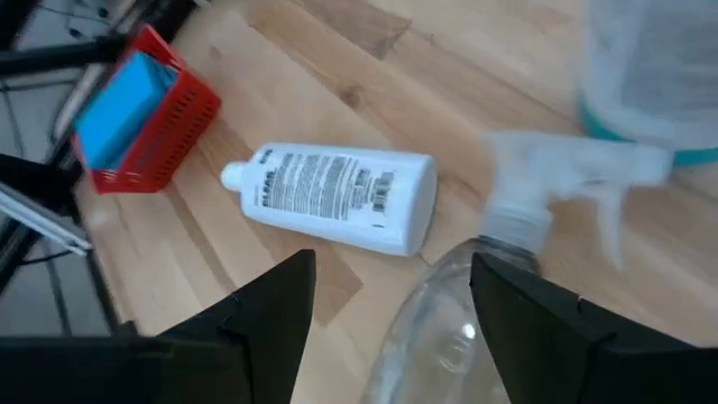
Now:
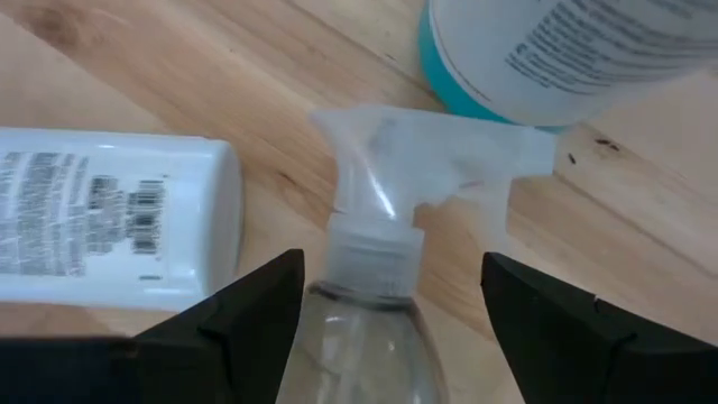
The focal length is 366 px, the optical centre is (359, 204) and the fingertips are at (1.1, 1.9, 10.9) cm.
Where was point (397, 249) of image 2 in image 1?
[530, 219]
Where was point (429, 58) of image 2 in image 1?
[578, 102]
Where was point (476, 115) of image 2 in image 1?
[601, 137]
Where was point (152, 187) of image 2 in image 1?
[387, 176]
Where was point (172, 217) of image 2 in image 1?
[394, 194]
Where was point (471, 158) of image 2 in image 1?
[591, 165]
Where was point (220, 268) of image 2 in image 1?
[416, 232]
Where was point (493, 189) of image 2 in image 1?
[609, 188]
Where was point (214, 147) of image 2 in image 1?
[424, 158]
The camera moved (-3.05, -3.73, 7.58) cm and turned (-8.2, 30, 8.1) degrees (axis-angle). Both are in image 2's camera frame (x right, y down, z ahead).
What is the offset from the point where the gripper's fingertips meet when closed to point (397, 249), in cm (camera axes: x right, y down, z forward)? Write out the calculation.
In image 1: (530, 219)
Lens distortion: small
Without the rotation = (530, 219) rotated by (8.2, -30, -8.1) degrees = (325, 157)
Shift in y = 157 - 249 = -92 px
Pixels from centre = 157 - 204 = -47 px
Depth = (focal length · move down - pixels from centre · move ahead) / shift = (366 · (-3.73) - (-47) · 7.58) / (-92) = (-1365.18 - (-356.26)) / (-92) = -1008.92 / (-92) = 11.0 cm
Right of the camera = (x - centre x) · depth / focal length = (397 - 359) · 11.0 / 366 = 1.1 cm
Down from the camera = (y - centre y) · depth / focal length = (249 - 204) · 11.0 / 366 = 1.4 cm
Offset = (right, down, depth) - fingertips = (1.1, 1.4, 11.0) - (1.1, 1.9, 10.9) = (0.0, -0.5, 0.1) cm
Between the fingers? yes
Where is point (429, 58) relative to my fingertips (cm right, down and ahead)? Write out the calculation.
In image 1: (578, 102)
Lens distortion: small
Without the rotation = (578, 102) rotated by (8.2, -30, -8.1) degrees = (352, 46)
Shift in x = 352 - 429 = -77 px
Pixels from centre = 352 - 359 = -7 px
Depth = (focal length · move right - pixels from centre · move ahead) / shift = (366 · (-3.05) - (-7) · 7.58) / (-77) = (-1116.3 - (-53.06)) / (-77) = -1063.24 / (-77) = 13.8 cm
Right of the camera = (x - centre x) · depth / focal length = (429 - 359) · 13.8 / 366 = 2.6 cm
Down from the camera = (y - centre y) · depth / focal length = (58 - 204) · 13.8 / 366 = -5.5 cm
Offset = (right, down, depth) - fingertips = (2.6, -5.5, 13.8) - (1.1, 1.9, 10.9) = (1.5, -7.4, 2.9) cm
Between the fingers? no
